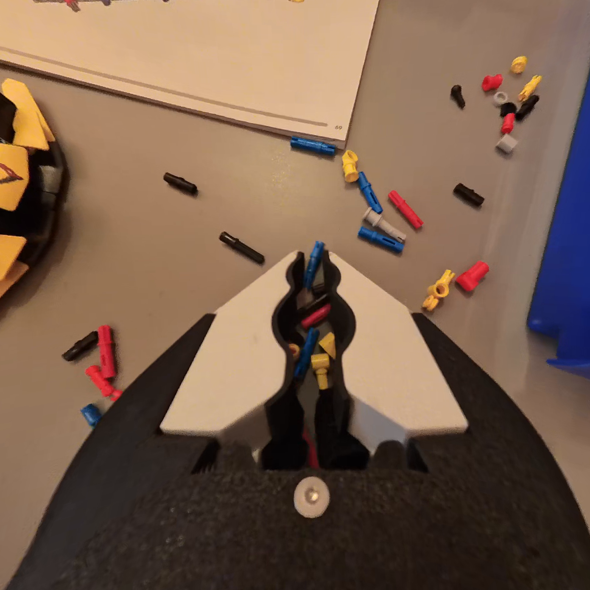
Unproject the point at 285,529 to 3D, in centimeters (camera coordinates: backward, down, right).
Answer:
(-4.7, 3.5, -0.1)

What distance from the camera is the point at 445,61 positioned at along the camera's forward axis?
0.548 feet

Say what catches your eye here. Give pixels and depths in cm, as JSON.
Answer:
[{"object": "blue pin", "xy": [313, 265], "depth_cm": 14.9}, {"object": "worktop", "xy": [151, 277], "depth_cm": 15.4}]

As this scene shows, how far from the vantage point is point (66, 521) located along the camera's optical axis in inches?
2.14

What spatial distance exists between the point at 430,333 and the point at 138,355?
0.129 m

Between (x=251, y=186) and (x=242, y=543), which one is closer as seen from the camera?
(x=242, y=543)

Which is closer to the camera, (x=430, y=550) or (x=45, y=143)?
(x=430, y=550)

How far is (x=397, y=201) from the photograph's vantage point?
0.152 metres

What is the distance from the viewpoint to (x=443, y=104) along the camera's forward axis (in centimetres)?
16.4

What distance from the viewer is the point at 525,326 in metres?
0.147

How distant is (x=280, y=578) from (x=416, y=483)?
0.081 ft

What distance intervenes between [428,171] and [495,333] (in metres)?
0.092

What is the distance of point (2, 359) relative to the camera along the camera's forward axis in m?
0.149

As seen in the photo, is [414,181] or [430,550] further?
[414,181]

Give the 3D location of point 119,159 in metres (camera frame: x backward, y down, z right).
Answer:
(-0.162, -0.070, -0.089)

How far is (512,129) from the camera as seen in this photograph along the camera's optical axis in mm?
161

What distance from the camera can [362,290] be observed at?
0.342 ft

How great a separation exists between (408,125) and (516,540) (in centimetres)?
18.0
